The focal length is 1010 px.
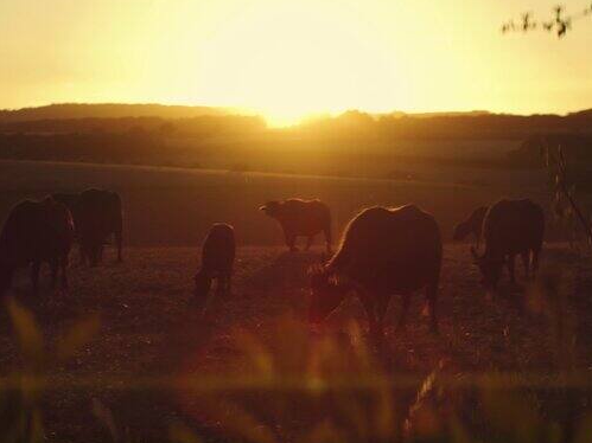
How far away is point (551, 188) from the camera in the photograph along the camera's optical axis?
4736 mm

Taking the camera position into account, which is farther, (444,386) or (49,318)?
(49,318)

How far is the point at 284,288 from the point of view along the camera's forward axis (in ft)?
67.4

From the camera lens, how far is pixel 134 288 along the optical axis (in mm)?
20310

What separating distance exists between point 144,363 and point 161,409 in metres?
2.84

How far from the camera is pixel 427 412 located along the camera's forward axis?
318 cm

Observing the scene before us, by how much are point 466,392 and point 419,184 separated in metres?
48.2

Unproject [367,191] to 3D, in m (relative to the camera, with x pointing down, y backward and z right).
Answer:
(-1.61, -53.74, 3.79)

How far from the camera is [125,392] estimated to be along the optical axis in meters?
11.1

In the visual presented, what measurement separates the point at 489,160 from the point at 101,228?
51438 mm

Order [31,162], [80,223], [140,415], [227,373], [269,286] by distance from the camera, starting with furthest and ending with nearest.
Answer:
1. [31,162]
2. [80,223]
3. [269,286]
4. [227,373]
5. [140,415]

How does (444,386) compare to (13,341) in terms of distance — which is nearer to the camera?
(444,386)

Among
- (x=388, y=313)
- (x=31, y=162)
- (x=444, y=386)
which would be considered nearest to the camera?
(x=444, y=386)

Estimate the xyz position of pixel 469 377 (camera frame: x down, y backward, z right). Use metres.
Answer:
(1.69, -10.96, 1.88)

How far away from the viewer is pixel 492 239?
20594 millimetres

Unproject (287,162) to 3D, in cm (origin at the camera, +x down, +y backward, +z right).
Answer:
(-421, -7239, -60)

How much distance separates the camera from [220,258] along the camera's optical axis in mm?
19632

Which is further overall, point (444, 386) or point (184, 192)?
point (184, 192)

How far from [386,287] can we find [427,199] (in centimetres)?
3668

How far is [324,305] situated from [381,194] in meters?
38.6

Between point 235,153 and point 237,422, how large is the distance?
7145 cm

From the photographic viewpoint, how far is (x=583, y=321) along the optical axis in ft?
53.3

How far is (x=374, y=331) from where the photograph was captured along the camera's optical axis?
13757 mm
